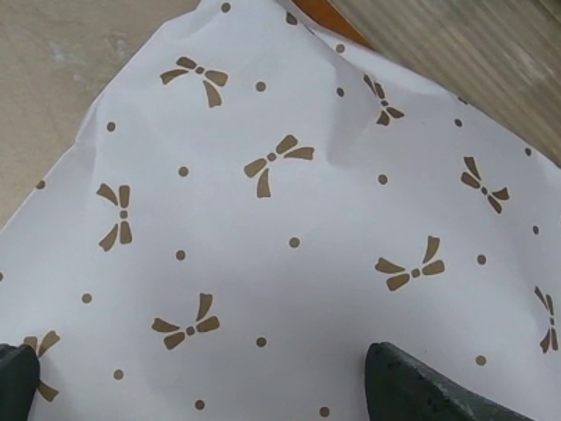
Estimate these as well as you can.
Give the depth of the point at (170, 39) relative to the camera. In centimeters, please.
16.8

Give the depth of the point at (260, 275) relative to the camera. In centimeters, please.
15.0

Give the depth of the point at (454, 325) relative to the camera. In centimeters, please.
15.4

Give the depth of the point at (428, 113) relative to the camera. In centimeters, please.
17.6

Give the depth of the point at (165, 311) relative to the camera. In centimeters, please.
14.6

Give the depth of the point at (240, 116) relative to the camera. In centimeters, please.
16.0

